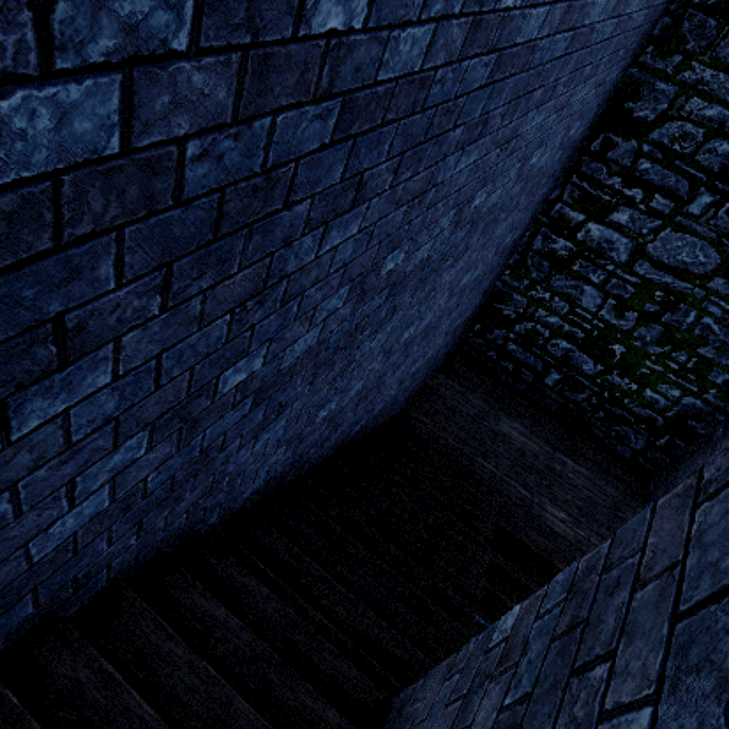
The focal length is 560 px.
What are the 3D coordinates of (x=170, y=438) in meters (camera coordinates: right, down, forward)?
(-0.83, 0.31, 2.29)

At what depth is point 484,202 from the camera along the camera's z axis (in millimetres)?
5048

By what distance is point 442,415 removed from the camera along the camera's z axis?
9872 mm

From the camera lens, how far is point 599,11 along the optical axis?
4.43m

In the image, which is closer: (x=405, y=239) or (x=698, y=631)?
(x=698, y=631)

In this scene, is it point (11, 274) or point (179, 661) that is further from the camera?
point (179, 661)

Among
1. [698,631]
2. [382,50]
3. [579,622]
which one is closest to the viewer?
[698,631]

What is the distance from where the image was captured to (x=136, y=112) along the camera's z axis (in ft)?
3.81

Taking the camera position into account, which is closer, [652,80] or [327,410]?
[327,410]

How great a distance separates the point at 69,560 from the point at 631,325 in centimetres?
920

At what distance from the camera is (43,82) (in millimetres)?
938

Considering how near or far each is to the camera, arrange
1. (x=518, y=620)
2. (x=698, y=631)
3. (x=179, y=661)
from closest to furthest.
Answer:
(x=698, y=631) → (x=518, y=620) → (x=179, y=661)

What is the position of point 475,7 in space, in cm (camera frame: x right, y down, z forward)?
(43, -146, 243)

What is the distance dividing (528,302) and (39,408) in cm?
951

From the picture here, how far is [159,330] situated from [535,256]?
882 centimetres

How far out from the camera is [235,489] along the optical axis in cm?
367

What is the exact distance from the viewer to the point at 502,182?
520 centimetres

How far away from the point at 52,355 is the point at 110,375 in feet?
0.94

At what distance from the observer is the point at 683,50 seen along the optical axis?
25.2 feet

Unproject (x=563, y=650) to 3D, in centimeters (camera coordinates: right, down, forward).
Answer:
(55, 81, 168)

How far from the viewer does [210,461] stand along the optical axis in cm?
291

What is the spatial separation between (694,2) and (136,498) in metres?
8.54

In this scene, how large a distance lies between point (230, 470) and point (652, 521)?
7.40ft
